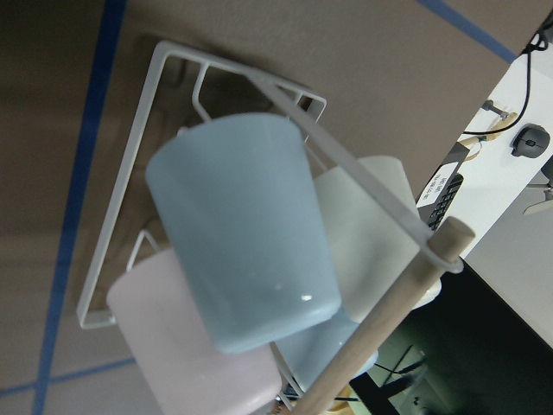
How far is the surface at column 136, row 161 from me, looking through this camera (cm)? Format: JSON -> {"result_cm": 25.9}
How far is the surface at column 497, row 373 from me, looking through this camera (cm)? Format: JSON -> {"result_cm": 55.5}
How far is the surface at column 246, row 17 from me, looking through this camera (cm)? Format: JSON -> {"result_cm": 24.3}
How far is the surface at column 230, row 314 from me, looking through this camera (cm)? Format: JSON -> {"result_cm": 16.0}
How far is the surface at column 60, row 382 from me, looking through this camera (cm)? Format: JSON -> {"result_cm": 34.9}
